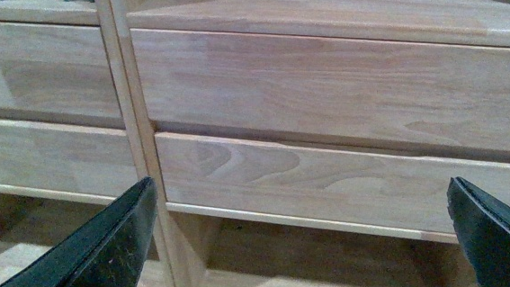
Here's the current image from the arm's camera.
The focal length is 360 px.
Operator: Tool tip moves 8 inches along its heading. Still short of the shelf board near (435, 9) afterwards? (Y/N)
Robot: Y
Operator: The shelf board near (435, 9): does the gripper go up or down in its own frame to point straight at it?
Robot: down
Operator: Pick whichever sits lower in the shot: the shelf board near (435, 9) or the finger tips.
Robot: the finger tips
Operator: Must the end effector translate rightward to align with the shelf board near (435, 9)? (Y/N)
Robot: Y
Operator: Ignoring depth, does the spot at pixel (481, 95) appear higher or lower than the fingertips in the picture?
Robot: higher
